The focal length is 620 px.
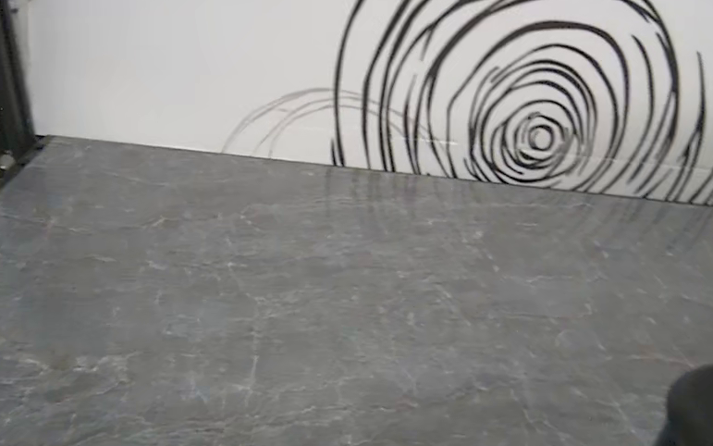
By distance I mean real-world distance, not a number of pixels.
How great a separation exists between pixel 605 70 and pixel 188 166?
0.32 m

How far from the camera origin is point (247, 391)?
27.9 cm

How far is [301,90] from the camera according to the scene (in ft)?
1.68

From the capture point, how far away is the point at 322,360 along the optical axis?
30.3 centimetres

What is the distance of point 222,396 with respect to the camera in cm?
27.6

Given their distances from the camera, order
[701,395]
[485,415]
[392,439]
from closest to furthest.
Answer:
[701,395]
[392,439]
[485,415]

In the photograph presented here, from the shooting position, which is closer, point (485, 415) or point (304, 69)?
point (485, 415)

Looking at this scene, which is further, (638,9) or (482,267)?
(638,9)

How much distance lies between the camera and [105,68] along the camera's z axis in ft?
1.66

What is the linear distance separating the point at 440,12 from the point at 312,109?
0.12 m

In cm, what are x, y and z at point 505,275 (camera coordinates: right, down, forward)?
(8.7, 3.2, 38.6)

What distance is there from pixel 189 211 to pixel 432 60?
221 millimetres

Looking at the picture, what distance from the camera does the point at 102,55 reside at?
1.644ft

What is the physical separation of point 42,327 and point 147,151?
204 millimetres

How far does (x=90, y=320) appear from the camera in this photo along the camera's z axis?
307 mm

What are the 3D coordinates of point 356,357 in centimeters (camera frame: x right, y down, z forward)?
(-0.2, 6.4, 30.8)

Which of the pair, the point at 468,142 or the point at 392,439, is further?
the point at 468,142

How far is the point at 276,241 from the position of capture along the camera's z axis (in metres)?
0.39

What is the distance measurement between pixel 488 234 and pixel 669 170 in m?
0.20

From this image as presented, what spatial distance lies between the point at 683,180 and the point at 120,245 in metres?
0.44

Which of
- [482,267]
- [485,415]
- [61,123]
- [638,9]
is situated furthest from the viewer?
[61,123]

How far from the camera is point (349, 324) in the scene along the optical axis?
0.33m

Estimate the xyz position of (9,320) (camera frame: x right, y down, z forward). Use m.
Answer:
(-0.181, 0.048, 0.299)
